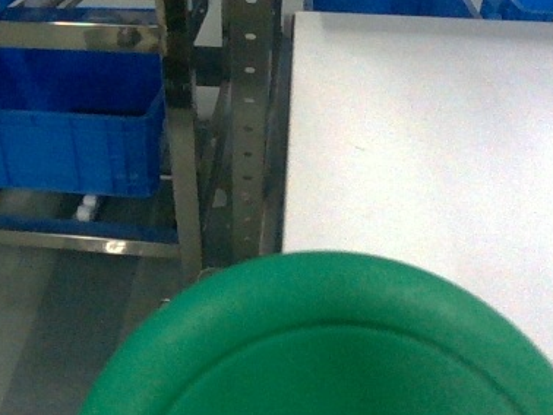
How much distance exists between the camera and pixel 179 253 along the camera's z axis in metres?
1.02

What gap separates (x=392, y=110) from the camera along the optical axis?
0.49 meters

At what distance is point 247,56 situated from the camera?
76.9 cm

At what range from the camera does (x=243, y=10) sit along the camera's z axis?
0.71 meters

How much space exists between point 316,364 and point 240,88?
2.416 ft

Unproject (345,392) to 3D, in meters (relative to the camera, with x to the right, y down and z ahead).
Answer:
(0.010, 0.026, 0.085)

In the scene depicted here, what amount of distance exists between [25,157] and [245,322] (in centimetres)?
106.4

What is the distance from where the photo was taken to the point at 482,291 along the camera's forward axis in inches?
14.33

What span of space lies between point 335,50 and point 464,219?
0.723 ft

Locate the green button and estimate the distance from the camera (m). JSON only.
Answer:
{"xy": [340, 412], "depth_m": 0.085}

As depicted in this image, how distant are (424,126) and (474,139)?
3.8 cm

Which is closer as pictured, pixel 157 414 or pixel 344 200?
pixel 157 414

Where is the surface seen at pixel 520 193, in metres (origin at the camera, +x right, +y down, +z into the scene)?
(0.168, -0.010, 0.426)

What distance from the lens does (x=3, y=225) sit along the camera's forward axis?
1.01 meters

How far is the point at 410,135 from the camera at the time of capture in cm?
46.6

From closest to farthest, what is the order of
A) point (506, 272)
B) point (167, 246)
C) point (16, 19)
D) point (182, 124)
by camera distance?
point (506, 272)
point (16, 19)
point (182, 124)
point (167, 246)

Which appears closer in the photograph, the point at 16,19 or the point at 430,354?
the point at 430,354

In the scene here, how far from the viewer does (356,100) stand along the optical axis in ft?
1.62
